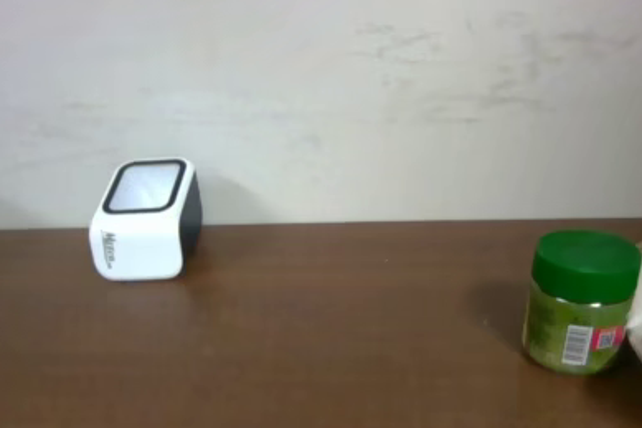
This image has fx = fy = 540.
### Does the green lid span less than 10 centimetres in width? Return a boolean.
true

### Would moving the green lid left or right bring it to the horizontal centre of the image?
left

